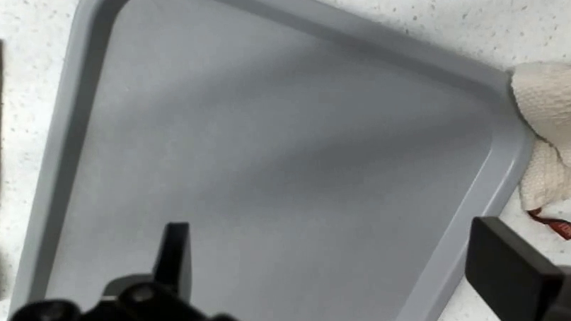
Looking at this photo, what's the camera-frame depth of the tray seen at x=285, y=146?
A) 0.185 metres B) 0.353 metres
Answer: B
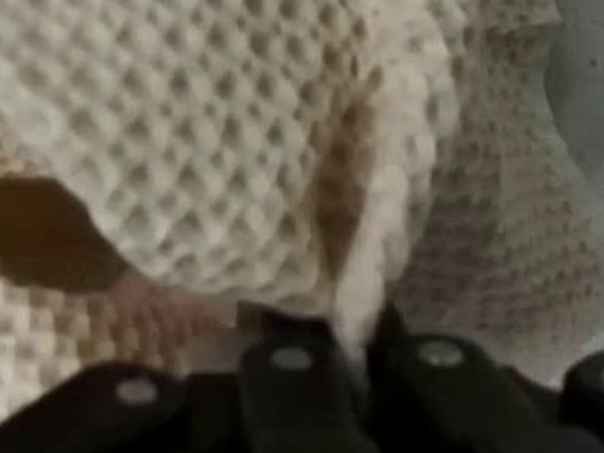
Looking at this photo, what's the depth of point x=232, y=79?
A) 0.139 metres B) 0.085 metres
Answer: A
